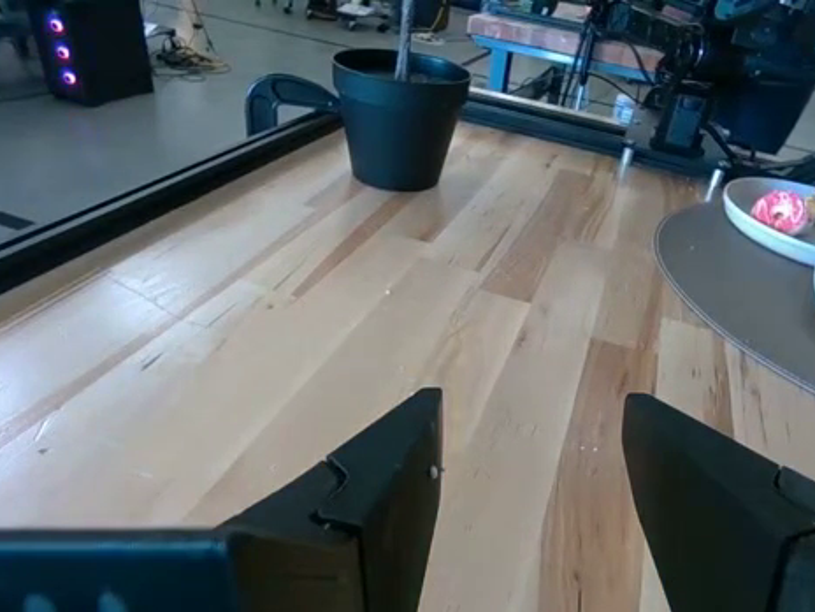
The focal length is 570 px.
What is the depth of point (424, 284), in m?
0.404
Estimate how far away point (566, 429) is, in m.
0.305
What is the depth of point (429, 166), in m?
0.527
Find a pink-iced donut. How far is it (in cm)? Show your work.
Pixel: (780, 211)
Opposite edges: (761, 199), (808, 223)
Apparent span = √((808 − 761)² + (223 − 199)²) = 53 px
Actual span ≈ 5.1 cm
Depth = focal length × actual span ÷ apparent span = 570 × 5.1 ÷ 53 = 54.8 cm
